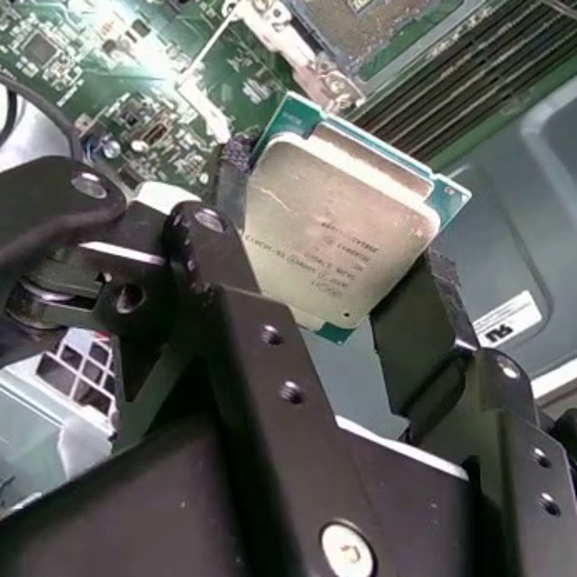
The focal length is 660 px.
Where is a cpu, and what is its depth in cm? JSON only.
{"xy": [341, 244], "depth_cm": 14.9}
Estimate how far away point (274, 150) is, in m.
0.137
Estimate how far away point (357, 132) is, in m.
0.144
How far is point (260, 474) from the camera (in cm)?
6.8
